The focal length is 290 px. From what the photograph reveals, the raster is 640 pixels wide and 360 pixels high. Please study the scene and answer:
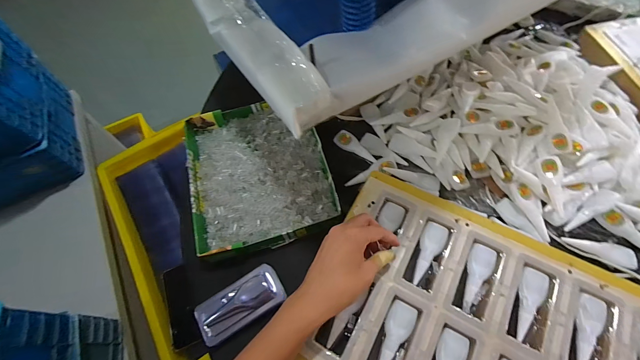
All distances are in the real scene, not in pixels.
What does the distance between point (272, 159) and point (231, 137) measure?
0.307 feet

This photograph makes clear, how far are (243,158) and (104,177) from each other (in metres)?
0.479

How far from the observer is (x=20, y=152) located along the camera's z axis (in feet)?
1.865

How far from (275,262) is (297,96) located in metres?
0.234

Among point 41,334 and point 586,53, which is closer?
point 41,334

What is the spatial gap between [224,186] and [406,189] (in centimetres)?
28.0

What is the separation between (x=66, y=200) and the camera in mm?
714

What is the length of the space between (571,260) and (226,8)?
1.885ft

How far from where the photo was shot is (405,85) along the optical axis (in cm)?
52.1

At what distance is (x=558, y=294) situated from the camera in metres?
0.346

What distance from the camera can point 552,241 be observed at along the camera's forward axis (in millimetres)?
405

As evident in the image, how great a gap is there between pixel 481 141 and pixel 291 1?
357mm

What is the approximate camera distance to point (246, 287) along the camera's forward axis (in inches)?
14.89

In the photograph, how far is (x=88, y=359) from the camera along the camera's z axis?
1.519 ft

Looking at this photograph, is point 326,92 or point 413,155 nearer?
point 326,92

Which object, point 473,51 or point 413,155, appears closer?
point 413,155

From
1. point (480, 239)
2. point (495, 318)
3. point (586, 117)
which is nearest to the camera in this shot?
point (495, 318)

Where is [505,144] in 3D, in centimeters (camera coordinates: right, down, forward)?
(28.0, -5.3, 44.2)

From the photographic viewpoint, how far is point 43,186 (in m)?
0.629

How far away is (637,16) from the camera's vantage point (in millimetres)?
567

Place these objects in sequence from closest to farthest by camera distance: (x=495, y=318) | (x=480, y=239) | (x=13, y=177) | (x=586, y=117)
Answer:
(x=495, y=318)
(x=480, y=239)
(x=586, y=117)
(x=13, y=177)

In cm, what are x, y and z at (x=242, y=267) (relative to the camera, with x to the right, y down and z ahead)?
(-10.7, 12.1, 40.5)

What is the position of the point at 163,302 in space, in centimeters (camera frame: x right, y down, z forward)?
(-32.0, 25.2, 60.0)
